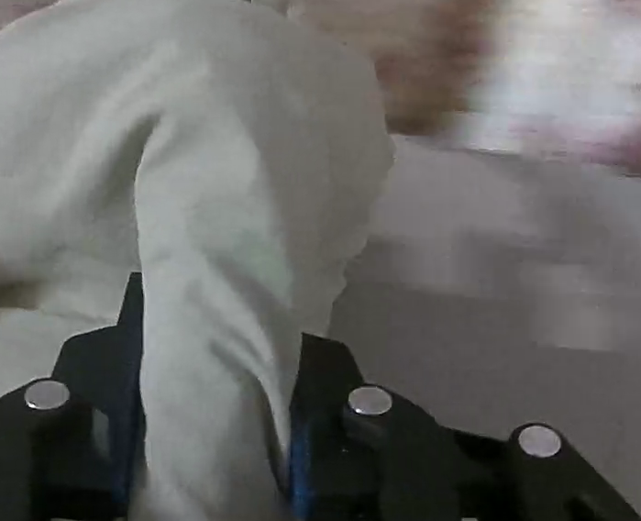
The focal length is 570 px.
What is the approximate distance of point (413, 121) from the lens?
0.47 meters

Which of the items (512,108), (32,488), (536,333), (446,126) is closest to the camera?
(32,488)

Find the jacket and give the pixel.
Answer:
[145, 133]

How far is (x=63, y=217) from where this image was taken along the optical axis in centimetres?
12.7

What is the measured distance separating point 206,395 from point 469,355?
0.656 ft

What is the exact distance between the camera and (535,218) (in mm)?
311

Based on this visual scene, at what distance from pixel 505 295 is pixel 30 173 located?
230 millimetres

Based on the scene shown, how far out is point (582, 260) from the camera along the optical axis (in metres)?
0.29

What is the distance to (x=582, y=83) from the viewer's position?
368 mm

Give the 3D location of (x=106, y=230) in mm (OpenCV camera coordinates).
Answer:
(-50, -6, 126)

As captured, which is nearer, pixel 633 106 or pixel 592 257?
pixel 592 257

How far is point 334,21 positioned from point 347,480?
0.34 metres

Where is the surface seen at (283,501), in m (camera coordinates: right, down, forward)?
(-0.004, 0.038, 0.083)

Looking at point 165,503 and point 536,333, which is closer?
point 165,503

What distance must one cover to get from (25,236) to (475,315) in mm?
211

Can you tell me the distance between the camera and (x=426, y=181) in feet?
1.06

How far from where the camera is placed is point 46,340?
0.419 ft

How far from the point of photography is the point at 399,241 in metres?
0.30
